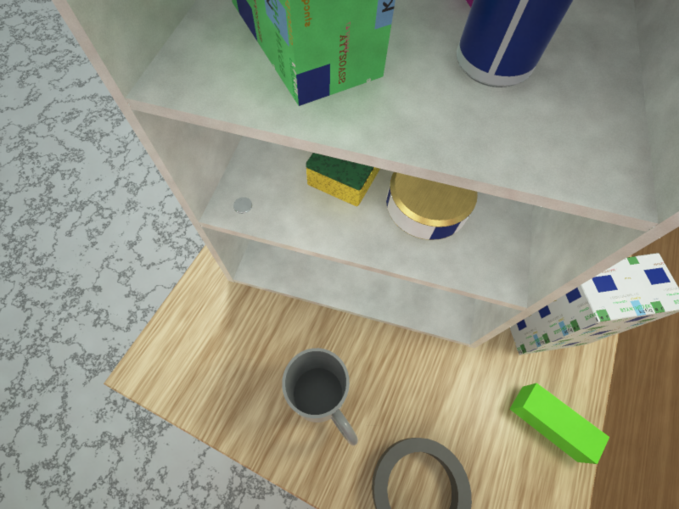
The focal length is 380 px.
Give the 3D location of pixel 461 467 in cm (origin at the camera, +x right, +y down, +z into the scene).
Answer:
(13.4, 23.3, 41.7)

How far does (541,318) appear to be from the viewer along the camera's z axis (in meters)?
0.437

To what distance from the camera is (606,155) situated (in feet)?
0.764

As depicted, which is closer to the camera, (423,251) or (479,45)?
(479,45)

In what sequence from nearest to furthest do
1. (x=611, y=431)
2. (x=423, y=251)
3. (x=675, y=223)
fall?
1. (x=675, y=223)
2. (x=423, y=251)
3. (x=611, y=431)

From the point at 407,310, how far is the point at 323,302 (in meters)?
0.113

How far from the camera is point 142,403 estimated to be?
457 millimetres

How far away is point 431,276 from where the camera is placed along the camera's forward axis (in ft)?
1.190

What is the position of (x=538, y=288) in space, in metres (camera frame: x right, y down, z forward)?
(0.177, 0.031, 0.339)

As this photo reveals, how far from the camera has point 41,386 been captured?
1200mm

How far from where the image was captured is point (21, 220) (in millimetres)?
1451

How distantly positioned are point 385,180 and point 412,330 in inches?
8.25

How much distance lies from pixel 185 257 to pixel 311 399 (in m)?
1.100

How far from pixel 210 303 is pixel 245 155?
21.2cm

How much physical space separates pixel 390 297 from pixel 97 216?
1400 millimetres

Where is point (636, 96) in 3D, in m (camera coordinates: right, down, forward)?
(0.200, -0.107, 0.256)

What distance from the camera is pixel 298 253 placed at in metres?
0.540

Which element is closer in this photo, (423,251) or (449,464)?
(423,251)

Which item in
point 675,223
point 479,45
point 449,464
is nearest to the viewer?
point 675,223

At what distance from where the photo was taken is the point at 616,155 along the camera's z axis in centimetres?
23.3

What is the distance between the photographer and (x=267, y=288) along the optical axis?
1.693 feet

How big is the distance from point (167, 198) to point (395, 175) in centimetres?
137.1
